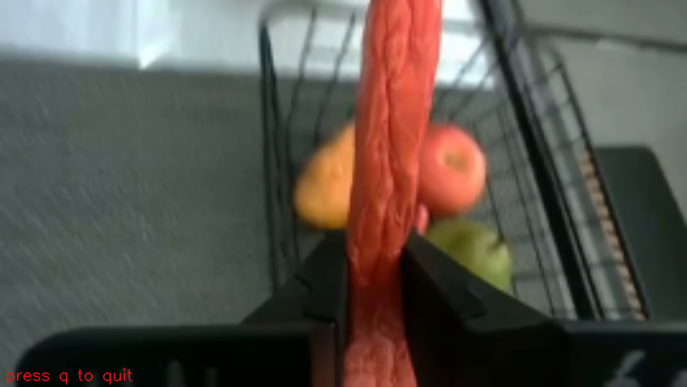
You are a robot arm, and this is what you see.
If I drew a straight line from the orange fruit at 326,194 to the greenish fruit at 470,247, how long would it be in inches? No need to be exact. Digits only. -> 4
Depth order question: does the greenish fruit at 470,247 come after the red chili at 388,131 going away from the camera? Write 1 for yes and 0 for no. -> 1
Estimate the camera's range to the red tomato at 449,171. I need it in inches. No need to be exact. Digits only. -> 11
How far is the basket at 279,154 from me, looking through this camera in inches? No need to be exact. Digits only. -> 13
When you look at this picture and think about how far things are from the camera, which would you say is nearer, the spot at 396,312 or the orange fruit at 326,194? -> spot at 396,312
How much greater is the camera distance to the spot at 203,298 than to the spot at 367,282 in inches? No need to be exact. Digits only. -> 7
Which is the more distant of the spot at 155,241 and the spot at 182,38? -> spot at 182,38
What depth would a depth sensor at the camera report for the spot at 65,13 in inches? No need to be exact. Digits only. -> 12
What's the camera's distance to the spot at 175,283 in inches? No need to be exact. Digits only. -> 10
